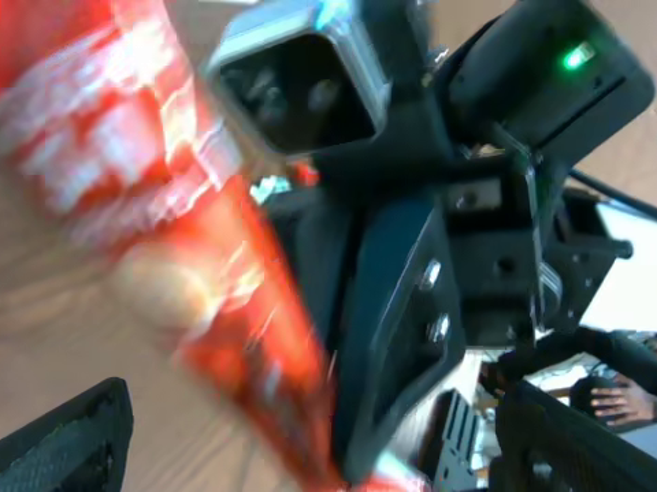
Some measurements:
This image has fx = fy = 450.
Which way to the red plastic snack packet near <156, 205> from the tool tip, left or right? left
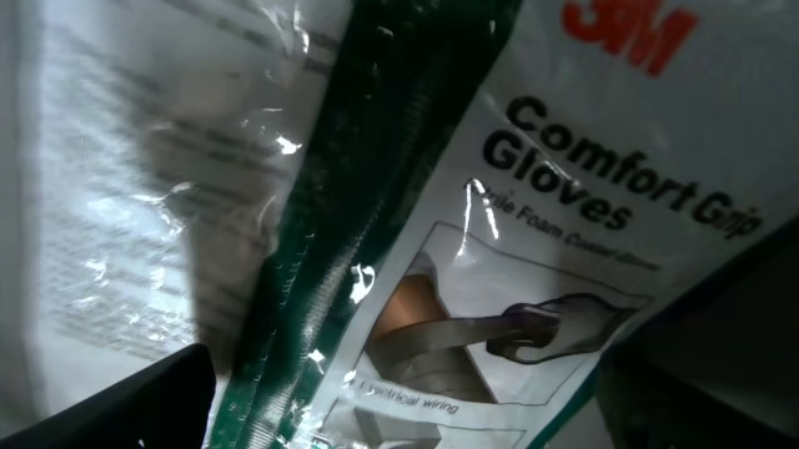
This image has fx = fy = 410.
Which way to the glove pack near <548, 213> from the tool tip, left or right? right
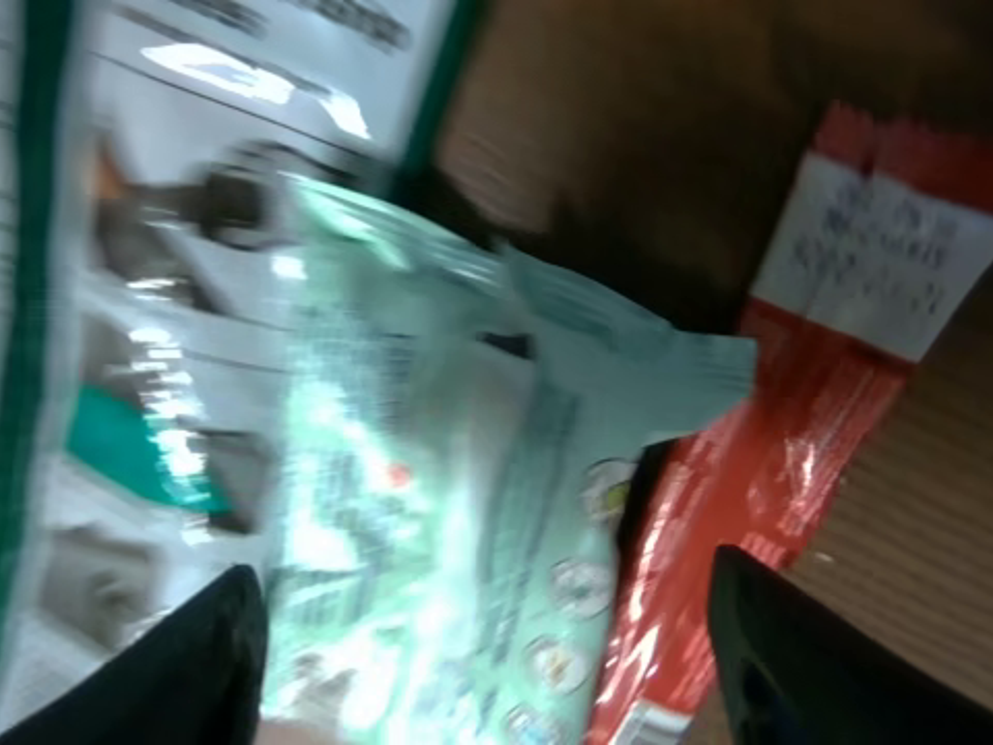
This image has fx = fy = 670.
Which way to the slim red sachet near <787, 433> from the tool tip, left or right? right
